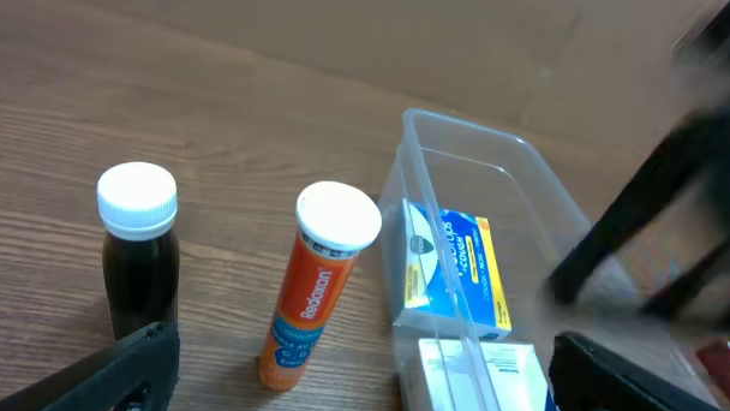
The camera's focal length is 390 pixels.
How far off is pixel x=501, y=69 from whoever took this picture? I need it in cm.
60.6
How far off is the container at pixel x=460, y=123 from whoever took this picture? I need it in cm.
33.9
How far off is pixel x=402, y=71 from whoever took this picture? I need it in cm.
59.9
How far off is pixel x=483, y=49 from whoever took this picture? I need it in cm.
58.6
